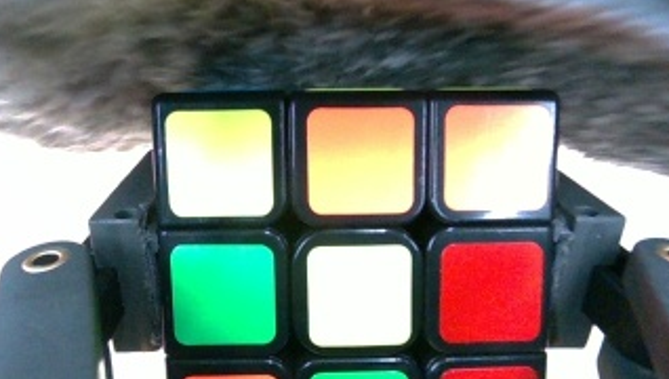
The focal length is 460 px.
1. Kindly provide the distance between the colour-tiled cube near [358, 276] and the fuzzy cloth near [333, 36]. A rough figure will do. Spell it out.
Forty-three millimetres.
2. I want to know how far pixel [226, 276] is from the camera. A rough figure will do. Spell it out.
Seventy-seven millimetres.
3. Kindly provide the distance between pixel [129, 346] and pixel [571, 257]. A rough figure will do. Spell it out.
Seventy-nine millimetres.
